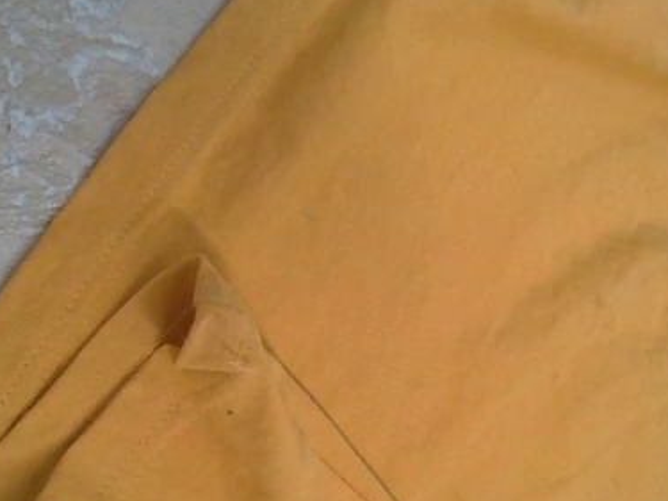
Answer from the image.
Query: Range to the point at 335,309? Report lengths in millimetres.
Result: I'd say 225 millimetres.
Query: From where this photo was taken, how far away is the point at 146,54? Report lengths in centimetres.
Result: Estimated at 18.8 centimetres.
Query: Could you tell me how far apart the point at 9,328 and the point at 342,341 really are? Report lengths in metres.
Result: It's about 0.104 metres.
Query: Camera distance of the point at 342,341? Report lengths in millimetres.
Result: Maybe 227 millimetres.
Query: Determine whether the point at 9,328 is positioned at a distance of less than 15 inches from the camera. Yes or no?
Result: Yes
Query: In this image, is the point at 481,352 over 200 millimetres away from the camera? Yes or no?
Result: Yes
